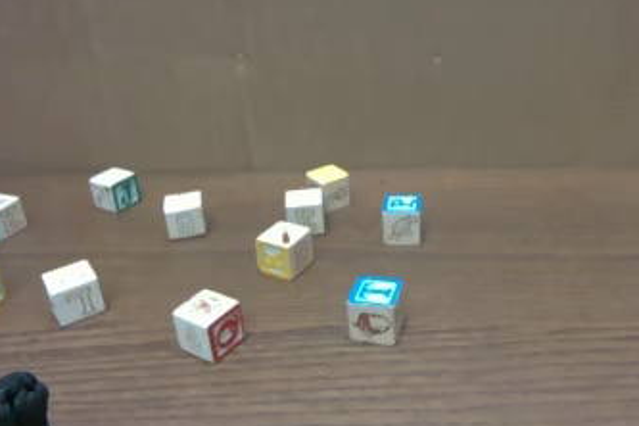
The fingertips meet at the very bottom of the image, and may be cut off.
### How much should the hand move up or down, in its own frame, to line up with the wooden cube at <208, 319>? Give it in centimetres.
down by 16.1

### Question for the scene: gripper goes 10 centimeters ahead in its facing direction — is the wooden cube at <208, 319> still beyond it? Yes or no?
Yes.

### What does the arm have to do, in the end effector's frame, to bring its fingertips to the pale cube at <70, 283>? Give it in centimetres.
left by 21.0, then down by 16.7, then forward by 28.3

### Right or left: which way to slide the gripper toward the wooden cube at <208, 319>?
left

